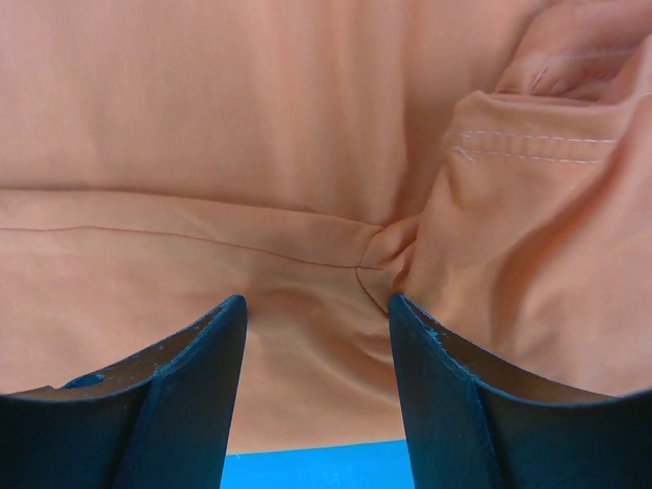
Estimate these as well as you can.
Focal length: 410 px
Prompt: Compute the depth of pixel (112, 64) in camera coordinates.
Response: 138 millimetres from the camera.

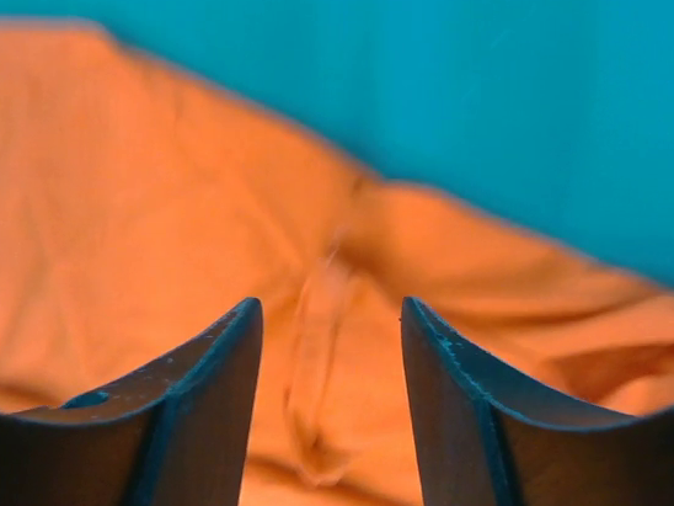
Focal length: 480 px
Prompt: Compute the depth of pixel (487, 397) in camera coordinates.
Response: 76 millimetres from the camera.

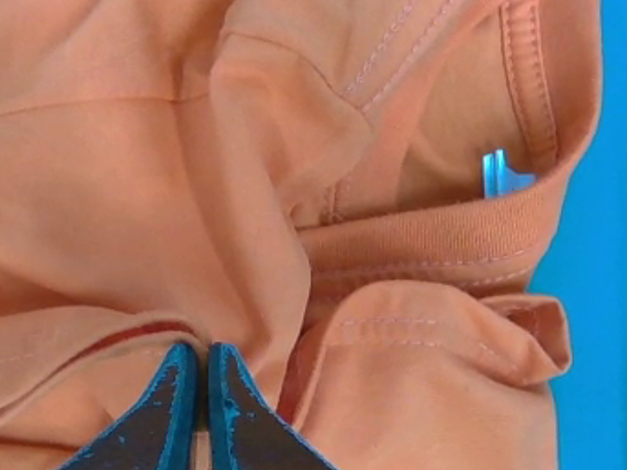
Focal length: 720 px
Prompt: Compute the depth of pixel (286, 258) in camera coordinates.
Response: 191 millimetres from the camera.

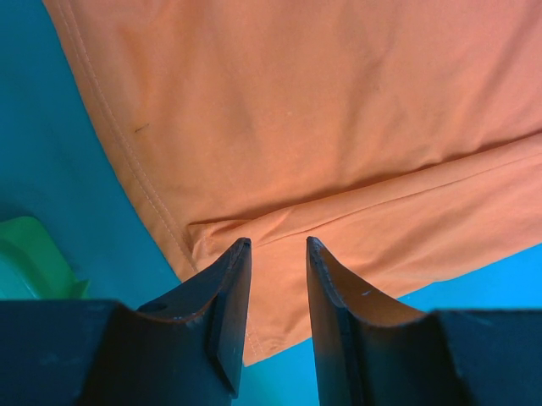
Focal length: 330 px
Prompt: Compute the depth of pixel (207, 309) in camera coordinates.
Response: 71 millimetres from the camera.

